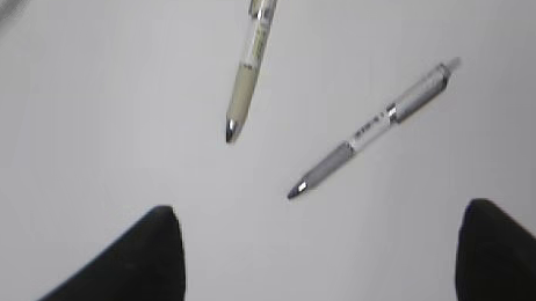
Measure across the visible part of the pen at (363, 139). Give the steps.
True span ≈ 14.3 cm
Endpoints: (290, 199), (460, 62)
Span in the image = √((460 - 290)² + (199 - 62)²) = 218 px
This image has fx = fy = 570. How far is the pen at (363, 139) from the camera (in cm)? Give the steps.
Distance = focal length · true span / span in the image = 570 · 14.3 / 218 = 37.4 cm
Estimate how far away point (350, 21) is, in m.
0.373
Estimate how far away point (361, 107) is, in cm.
37.4
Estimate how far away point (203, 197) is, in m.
0.375
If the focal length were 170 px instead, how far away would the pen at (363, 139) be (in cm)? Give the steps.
Distance = focal length · true span / span in the image = 170 · 14.3 / 218 = 11.2 cm
